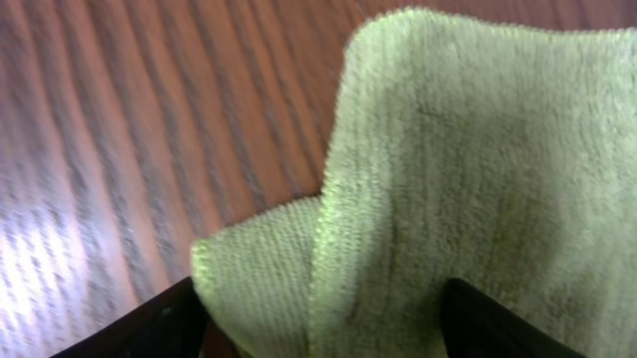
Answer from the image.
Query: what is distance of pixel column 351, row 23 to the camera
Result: 11.4 centimeters
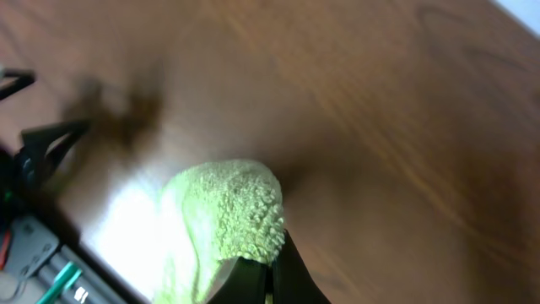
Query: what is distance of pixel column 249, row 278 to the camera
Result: 6.2 centimeters
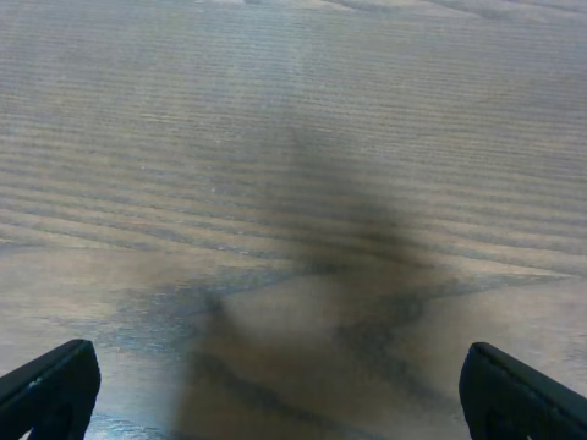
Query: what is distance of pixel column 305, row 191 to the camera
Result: 20.5 centimeters
